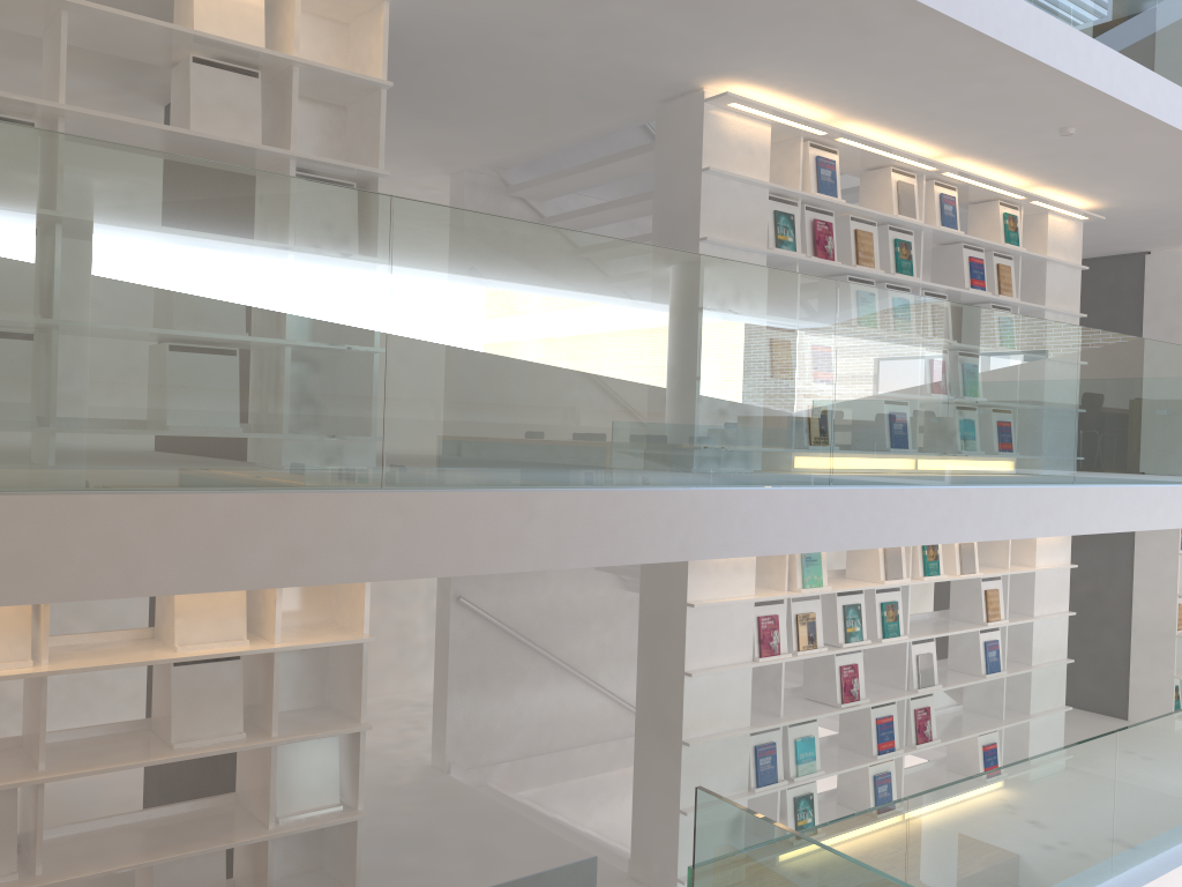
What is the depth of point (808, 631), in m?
5.400
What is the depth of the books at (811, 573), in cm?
541.3
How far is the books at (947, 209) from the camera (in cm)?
609.9
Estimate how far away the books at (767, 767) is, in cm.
523.1
